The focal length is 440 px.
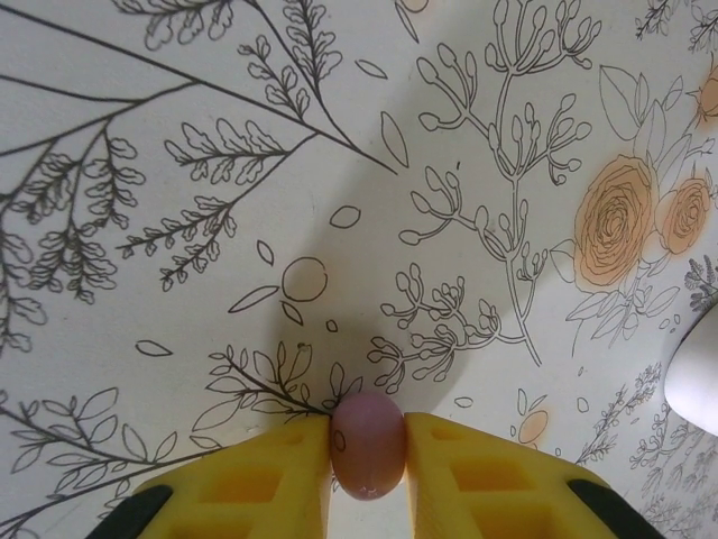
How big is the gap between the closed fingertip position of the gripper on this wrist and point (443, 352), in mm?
27

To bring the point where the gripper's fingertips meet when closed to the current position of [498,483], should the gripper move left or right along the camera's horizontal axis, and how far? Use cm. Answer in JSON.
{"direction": "right", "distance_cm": 2.1}

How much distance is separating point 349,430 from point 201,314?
3.7 centimetres

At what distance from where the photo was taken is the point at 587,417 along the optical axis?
0.15 metres

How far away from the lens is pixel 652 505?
0.662 feet

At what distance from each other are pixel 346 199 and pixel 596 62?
0.07 m

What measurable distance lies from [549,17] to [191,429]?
11.0 centimetres

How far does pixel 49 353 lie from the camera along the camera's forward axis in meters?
0.06

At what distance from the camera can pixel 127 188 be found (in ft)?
0.21

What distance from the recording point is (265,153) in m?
0.07

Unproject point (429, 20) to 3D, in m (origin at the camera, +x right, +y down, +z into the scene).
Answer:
(0.012, -0.046, 0.080)

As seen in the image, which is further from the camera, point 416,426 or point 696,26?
point 696,26

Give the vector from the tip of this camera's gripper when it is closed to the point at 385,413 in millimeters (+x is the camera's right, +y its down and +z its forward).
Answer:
(4, -6, -4)

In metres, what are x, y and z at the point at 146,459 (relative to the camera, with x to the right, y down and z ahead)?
(-0.037, 0.033, 0.075)

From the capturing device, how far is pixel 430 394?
0.11 m

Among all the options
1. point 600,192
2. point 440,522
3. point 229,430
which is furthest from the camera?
point 600,192

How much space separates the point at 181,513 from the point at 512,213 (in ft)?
0.29

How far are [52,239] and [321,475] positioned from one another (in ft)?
0.19

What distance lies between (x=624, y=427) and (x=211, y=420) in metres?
0.16

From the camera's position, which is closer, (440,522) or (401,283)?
(440,522)

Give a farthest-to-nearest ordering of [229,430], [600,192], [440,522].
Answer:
[600,192] > [229,430] > [440,522]

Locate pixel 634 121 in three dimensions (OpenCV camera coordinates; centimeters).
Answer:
(7.4, -4.0, 11.8)

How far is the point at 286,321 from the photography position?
82mm

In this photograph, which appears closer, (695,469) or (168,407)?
(168,407)

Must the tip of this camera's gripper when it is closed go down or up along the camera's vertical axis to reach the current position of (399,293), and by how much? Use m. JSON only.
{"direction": "up", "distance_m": 0.030}

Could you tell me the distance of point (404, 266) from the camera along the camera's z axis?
0.09 meters

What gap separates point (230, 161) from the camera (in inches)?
2.72
